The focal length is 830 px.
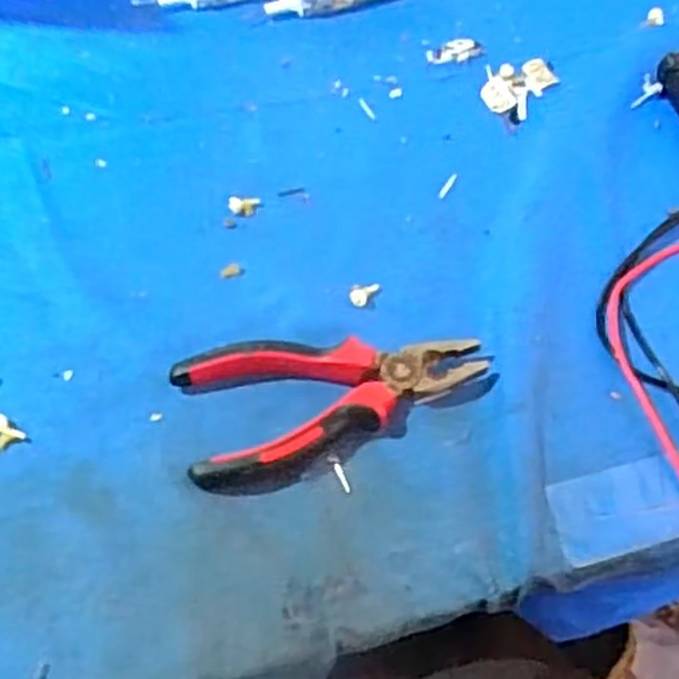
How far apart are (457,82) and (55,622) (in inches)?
16.52

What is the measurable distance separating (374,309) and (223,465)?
4.83 inches

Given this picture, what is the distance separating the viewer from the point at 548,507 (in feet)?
1.321

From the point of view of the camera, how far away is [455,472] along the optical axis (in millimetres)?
411

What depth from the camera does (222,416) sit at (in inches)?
16.95

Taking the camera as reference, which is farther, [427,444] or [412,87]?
[412,87]

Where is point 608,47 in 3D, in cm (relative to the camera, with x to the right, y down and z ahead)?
(19.1, -20.7, 59.0)

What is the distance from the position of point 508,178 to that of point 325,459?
224 millimetres

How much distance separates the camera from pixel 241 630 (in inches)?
14.64

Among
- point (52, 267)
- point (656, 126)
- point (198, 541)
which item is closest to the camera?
point (198, 541)

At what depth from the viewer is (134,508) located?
402 mm

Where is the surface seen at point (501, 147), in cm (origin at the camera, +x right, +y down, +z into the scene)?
(10.5, -12.4, 53.7)

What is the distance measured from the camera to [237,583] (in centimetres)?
38.2

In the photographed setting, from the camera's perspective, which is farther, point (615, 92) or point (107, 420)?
point (615, 92)

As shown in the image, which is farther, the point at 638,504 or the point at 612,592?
the point at 612,592

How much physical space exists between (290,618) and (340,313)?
0.546 feet

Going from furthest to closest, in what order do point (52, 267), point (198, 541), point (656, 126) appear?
point (656, 126)
point (52, 267)
point (198, 541)

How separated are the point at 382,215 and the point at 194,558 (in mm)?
237

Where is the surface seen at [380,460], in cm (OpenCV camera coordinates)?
(2.0, 6.0, 41.6)

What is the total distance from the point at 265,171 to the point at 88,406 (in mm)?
188

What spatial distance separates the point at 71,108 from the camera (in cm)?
55.4

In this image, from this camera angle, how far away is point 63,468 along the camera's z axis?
414 millimetres

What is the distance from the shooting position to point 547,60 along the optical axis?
0.585 m
